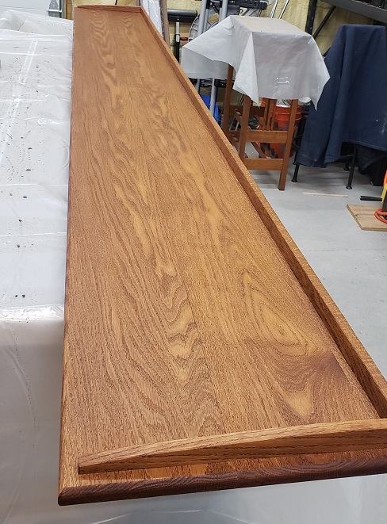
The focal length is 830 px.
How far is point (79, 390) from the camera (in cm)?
236.5
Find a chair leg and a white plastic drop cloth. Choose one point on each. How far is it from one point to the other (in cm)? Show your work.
Chair leg: pixel (351, 170), depth: about 491.9 cm
White plastic drop cloth: pixel (259, 59), depth: about 454.1 cm
Offset across the image: about 80.8 cm
Depth offset = 491.9 - 454.1 = 37.8 cm
Total distance = sqrt(offset across the image^2 + depth offset^2) = sqrt(80.8^2 + 37.8^2) = 89.2 cm
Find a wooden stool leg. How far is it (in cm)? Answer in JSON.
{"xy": [288, 145], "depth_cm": 481.2}
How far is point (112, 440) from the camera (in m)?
2.31
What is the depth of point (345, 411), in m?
2.37
